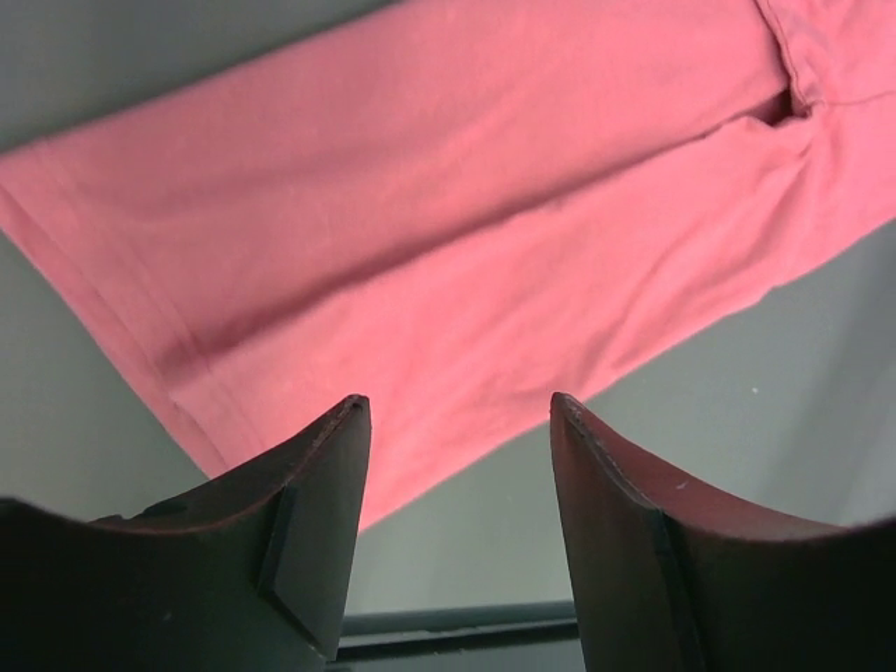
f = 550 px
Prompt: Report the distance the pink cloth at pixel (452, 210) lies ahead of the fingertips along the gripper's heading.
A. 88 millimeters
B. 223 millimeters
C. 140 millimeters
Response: C

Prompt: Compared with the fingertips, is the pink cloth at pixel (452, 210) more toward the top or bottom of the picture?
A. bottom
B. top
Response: B

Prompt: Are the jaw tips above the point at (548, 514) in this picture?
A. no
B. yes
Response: B

